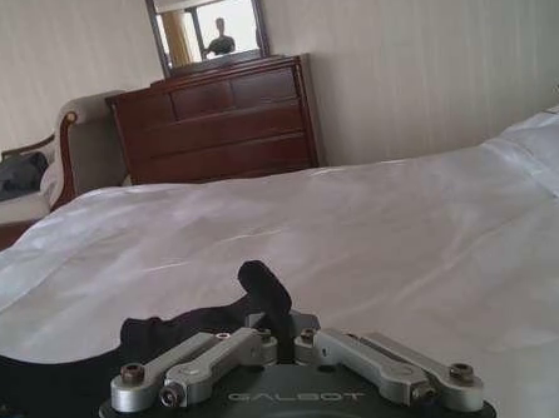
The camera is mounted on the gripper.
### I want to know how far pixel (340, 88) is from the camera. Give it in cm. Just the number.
309.5

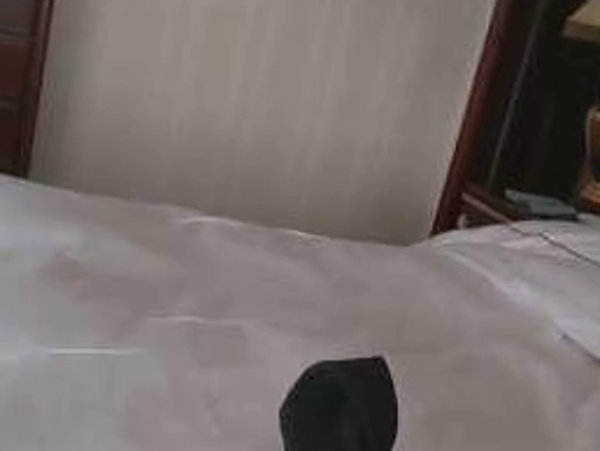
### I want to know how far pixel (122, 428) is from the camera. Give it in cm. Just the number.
62.4

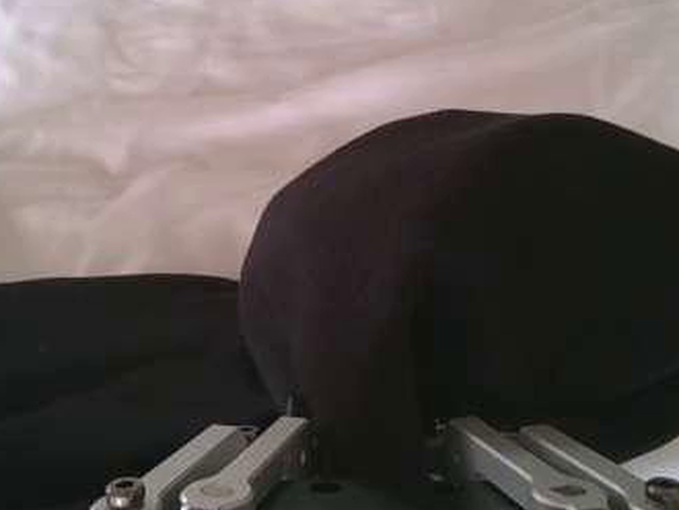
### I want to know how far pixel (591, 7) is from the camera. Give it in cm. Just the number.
47.7

